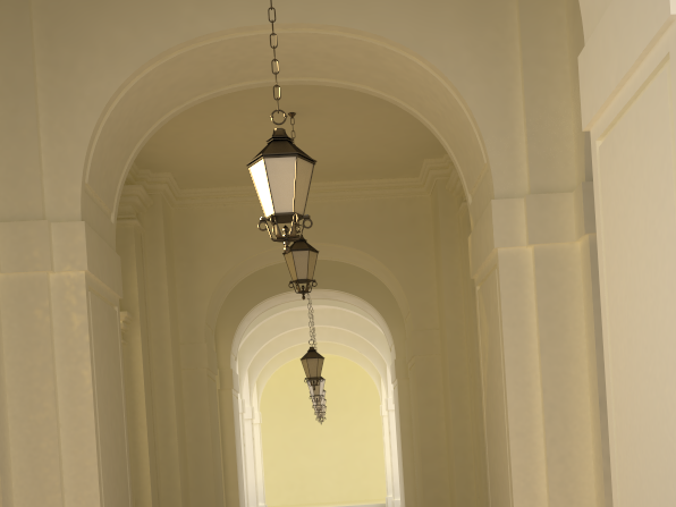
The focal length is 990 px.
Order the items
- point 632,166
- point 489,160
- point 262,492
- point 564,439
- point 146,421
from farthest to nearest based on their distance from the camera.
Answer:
point 262,492 > point 146,421 > point 489,160 > point 564,439 > point 632,166

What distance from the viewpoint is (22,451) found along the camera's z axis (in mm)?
8405

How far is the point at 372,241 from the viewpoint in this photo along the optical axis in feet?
57.8

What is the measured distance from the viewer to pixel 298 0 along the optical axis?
9355 millimetres

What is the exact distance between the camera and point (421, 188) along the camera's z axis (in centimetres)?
1772

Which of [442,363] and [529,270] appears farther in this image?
[442,363]

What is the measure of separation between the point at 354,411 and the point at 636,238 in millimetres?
38988

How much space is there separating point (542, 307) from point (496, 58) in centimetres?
224

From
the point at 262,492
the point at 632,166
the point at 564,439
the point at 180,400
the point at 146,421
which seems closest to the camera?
the point at 632,166

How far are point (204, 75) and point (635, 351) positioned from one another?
6.12m

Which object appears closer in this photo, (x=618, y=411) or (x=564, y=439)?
(x=618, y=411)

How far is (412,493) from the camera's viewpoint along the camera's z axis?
21100 millimetres

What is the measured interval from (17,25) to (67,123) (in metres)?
0.88

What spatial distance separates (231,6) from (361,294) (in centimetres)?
1309

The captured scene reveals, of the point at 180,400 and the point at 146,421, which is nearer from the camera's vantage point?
the point at 146,421

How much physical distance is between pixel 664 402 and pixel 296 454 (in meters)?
39.4

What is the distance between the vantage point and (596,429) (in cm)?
834

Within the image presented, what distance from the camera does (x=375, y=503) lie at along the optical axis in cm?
3856

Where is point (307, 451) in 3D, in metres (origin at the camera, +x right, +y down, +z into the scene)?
(-1.35, 8.59, 43.00)

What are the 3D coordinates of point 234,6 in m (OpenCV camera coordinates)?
(-0.89, -2.08, 9.33)

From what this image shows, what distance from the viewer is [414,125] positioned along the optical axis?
1509 centimetres

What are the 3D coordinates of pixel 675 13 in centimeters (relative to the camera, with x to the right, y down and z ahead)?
(143, -99, 448)

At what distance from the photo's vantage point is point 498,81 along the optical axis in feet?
30.3
